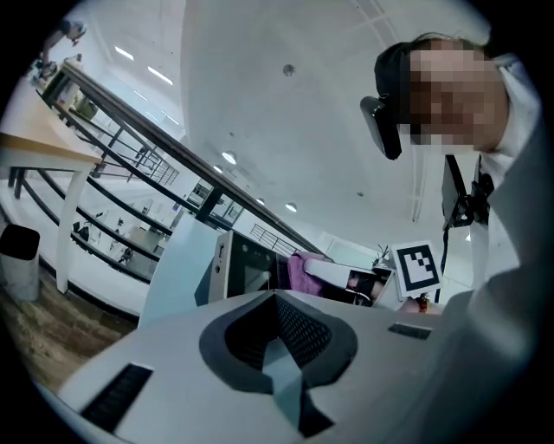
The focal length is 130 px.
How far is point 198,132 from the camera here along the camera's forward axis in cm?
333.0

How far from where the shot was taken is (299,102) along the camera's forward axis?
6.572 ft

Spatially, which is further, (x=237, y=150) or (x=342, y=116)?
(x=237, y=150)

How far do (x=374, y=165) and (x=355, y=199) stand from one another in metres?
1.36

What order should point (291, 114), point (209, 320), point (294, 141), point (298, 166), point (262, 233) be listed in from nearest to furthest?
point (209, 320) < point (291, 114) < point (294, 141) < point (298, 166) < point (262, 233)

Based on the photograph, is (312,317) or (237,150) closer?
(312,317)

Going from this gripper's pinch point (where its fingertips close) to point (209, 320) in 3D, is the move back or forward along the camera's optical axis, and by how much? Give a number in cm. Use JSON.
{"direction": "back", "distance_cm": 4.9}

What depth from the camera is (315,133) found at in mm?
2485

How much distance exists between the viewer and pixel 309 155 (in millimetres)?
3125

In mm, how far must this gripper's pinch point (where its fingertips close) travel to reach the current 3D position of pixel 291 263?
105

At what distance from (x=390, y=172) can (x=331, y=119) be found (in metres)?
1.70

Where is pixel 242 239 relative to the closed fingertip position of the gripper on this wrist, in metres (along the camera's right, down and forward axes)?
(-0.045, -0.034, 0.035)

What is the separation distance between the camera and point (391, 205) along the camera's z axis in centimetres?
291.1

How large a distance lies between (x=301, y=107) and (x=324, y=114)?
465mm

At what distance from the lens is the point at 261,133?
10.336 ft

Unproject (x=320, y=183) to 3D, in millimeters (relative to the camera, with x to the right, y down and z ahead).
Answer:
(1370, -1196, 3793)

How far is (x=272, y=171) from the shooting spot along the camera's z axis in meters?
4.46

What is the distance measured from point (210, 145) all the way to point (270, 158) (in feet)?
8.55

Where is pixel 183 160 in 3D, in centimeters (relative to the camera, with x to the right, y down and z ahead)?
(-43.6, -29.4, 51.7)

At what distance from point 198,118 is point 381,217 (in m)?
5.94

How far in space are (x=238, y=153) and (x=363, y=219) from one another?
496.9 centimetres

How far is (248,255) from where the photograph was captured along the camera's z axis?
0.15m

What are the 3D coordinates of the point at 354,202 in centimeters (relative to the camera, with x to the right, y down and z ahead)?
(242.6, -62.2, 367.1)

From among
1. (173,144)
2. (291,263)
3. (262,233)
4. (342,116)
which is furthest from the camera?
(262,233)

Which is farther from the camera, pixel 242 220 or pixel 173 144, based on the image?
pixel 242 220

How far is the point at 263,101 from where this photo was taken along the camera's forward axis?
7.308 ft

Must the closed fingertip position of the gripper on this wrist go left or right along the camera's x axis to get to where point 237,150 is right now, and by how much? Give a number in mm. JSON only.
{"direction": "left", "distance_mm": 1342}
